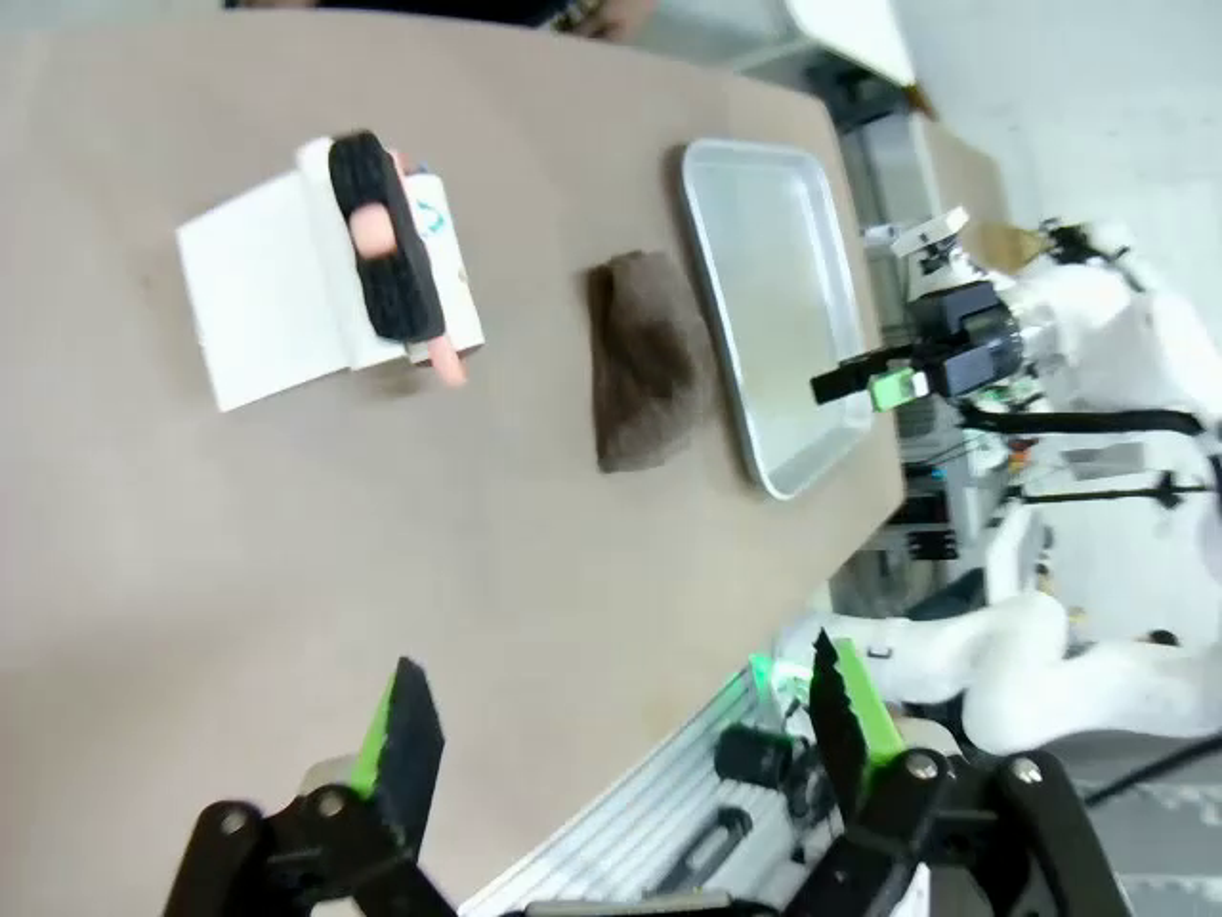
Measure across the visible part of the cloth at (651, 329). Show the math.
Physical span: about 15.7 cm
Opposite edges: (649, 254), (656, 464)
Span in the image = sqrt((656 - 649)^2 + (464 - 254)^2) = 210 px
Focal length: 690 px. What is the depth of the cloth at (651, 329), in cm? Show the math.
Depth = focal length * physical span / span in the image = 690 * 15.7 / 210 = 51.6 cm
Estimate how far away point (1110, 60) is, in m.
2.35
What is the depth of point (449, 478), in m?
0.42
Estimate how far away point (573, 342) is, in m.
0.51
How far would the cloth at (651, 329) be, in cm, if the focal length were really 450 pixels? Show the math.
Depth = focal length * physical span / span in the image = 450 * 15.7 / 210 = 33.6 cm
